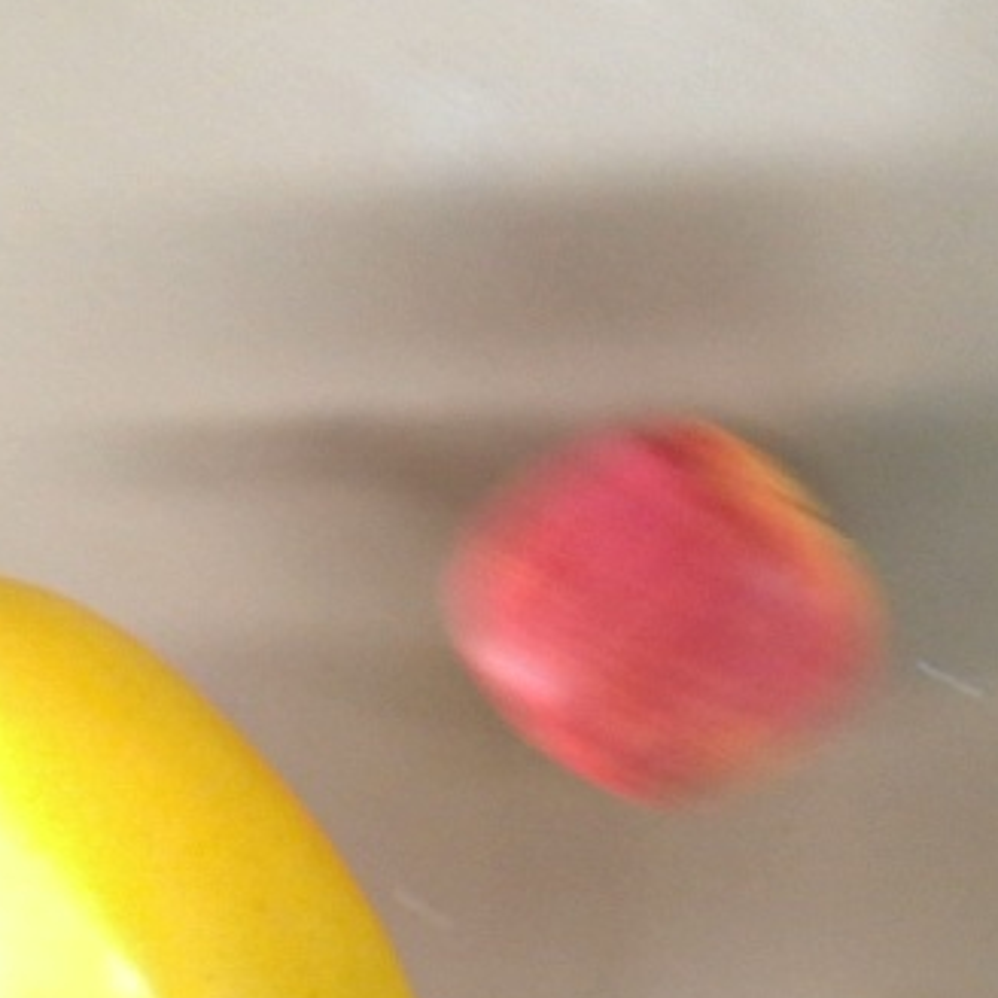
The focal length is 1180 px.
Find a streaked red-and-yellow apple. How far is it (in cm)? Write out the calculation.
Position in the image: (667, 613)
Endpoints: (522, 728), (805, 492)
Size in pixels = sqrt((805 - 522)**2 + (728 - 492)**2) = 368 px
Physical size ~ 7.0 cm
Distance from the camera = focal length * physical size / size in pixels = 1180 * 7.0 / 368 = 22.4 cm
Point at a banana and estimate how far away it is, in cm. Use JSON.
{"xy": [111, 950], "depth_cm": 9.7}
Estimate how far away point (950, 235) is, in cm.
23.2
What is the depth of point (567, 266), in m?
0.245
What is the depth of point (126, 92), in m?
0.241
